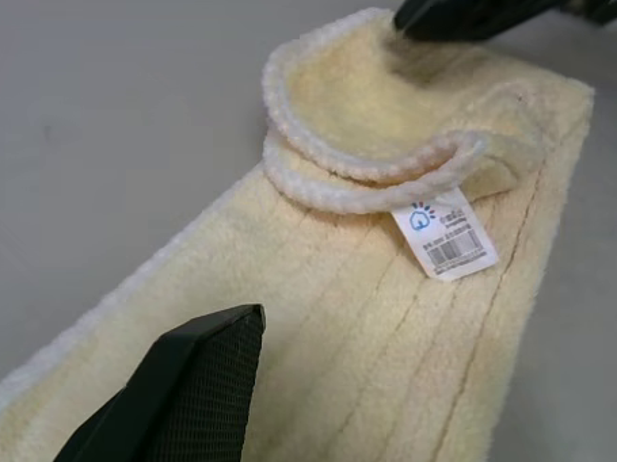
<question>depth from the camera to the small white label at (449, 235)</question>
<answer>Depth: 0.173 m.</answer>
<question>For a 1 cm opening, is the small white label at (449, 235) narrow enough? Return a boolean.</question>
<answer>false</answer>
